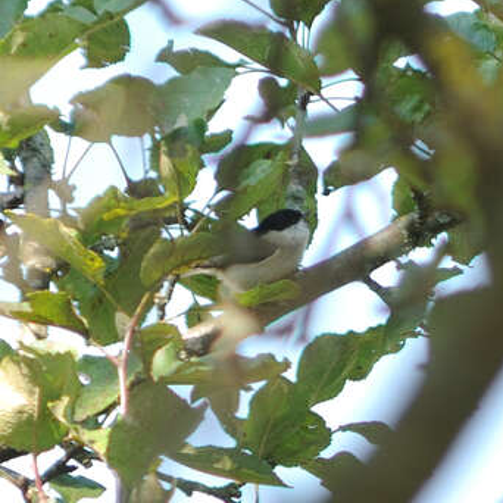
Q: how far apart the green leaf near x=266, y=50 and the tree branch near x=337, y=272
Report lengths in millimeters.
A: about 118 mm
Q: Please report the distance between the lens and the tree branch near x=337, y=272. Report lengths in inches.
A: about 30.7 in
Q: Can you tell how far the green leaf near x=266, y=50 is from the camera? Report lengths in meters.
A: about 0.804 m
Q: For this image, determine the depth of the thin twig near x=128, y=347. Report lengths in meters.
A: about 0.695 m
